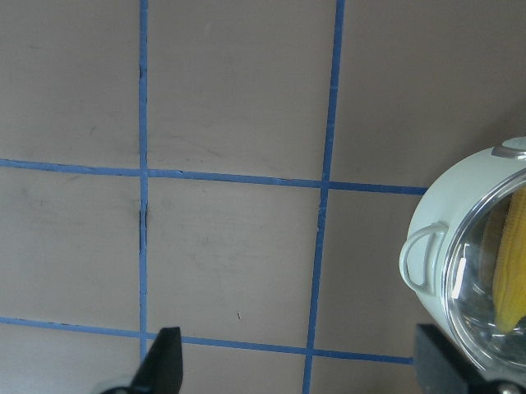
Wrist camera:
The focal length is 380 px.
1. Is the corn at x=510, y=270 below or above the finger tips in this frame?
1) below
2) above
2) above
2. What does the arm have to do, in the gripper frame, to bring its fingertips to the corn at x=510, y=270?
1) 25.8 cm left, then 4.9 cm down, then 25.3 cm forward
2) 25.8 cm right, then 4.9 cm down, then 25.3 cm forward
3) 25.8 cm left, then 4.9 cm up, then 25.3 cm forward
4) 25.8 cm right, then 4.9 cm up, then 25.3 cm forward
2) 25.8 cm right, then 4.9 cm down, then 25.3 cm forward
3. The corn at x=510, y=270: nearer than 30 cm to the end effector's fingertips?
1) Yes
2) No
2) No
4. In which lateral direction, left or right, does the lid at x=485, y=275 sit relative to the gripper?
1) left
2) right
2) right
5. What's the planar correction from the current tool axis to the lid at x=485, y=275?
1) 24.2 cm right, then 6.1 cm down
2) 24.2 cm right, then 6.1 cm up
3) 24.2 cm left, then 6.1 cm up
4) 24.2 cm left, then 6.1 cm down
1) 24.2 cm right, then 6.1 cm down
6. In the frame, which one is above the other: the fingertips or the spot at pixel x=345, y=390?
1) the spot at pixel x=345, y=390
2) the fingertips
2) the fingertips
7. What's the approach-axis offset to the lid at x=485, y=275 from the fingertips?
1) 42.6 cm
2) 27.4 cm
2) 27.4 cm
